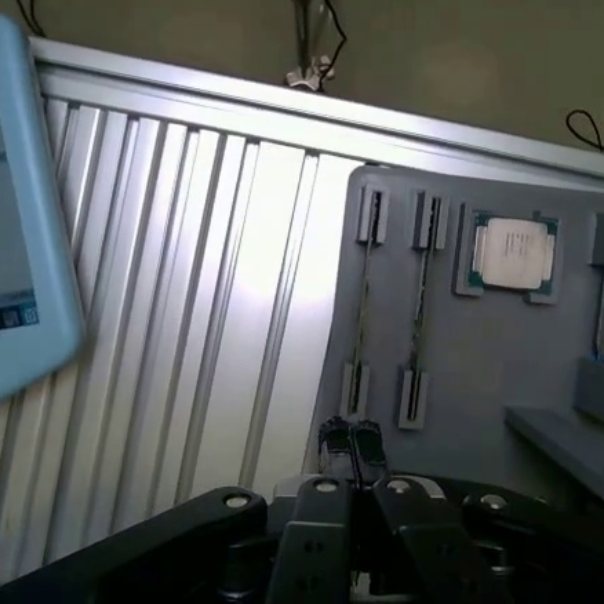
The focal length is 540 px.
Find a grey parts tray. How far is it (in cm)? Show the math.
Position in the image: (499, 348)
Endpoints: (335, 311), (592, 349)
Size in the image = √((592 - 335)² + (349 - 311)²) = 260 px
Actual size ≈ 16.6 cm
Distance from the camera = focal length · actual size / size in the image = 540 · 16.6 / 260 = 34.5 cm
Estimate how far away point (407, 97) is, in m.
1.184
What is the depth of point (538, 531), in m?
0.092
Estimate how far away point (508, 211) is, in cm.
33.8
